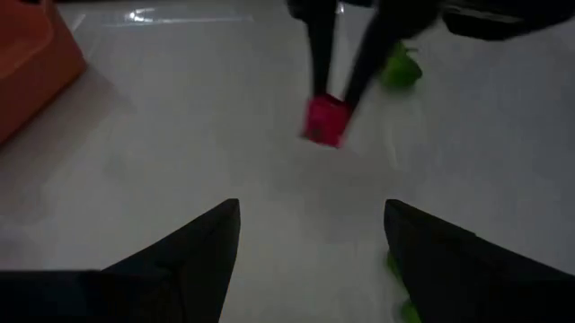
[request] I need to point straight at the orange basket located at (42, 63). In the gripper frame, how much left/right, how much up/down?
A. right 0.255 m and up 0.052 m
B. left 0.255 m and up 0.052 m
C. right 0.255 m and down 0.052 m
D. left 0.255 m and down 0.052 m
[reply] B
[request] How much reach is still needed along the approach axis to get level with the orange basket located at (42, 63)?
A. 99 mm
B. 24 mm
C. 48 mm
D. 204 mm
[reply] D
